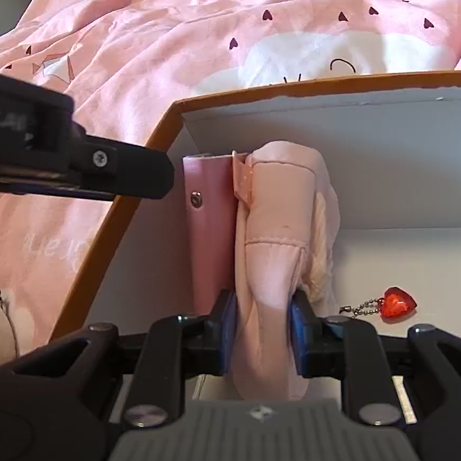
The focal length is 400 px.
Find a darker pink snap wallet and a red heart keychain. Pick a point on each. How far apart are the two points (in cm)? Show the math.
Darker pink snap wallet: pixel (210, 231), depth ≈ 14.3 cm
Red heart keychain: pixel (399, 303), depth ≈ 21.4 cm
Gap in the image plane ≈ 10.7 cm
Depth gap = 21.4 - 14.3 = 7.1 cm
Straight-line distance = √(gap in the image plane² + depth gap²) = √(10.7² + 7.1²) = 12.8 cm
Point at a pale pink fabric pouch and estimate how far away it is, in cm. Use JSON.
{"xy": [276, 241], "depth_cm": 13.7}
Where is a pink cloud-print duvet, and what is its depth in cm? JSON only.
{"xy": [324, 7], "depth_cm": 38.2}
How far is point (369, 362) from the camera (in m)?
0.073
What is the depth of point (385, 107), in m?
0.186
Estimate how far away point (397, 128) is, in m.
0.193
